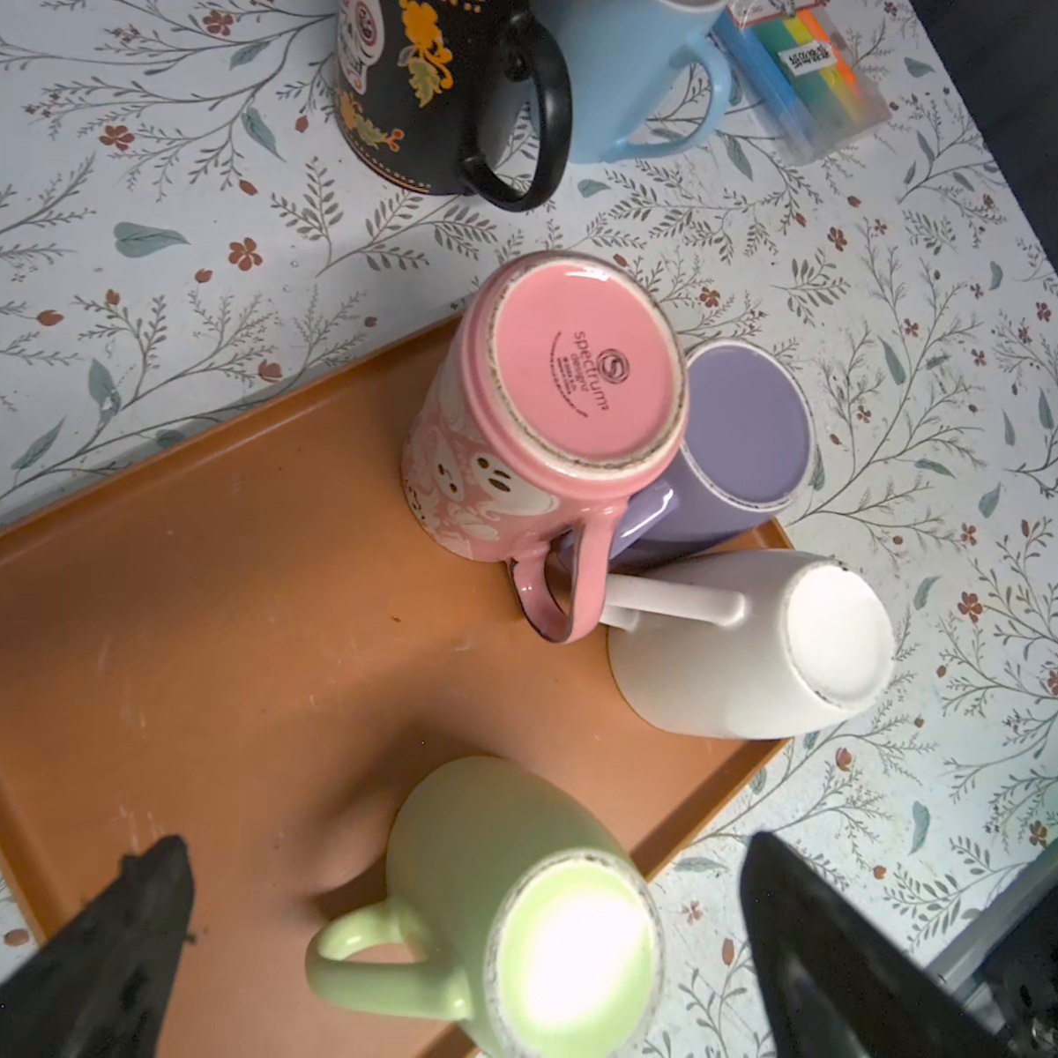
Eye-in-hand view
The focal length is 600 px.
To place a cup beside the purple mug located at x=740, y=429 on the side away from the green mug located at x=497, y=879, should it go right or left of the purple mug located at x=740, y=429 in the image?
right
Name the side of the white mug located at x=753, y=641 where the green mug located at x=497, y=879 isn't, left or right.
right
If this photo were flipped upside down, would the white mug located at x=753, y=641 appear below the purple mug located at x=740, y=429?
no
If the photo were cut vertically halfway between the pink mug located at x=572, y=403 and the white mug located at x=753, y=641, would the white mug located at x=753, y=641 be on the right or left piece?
right
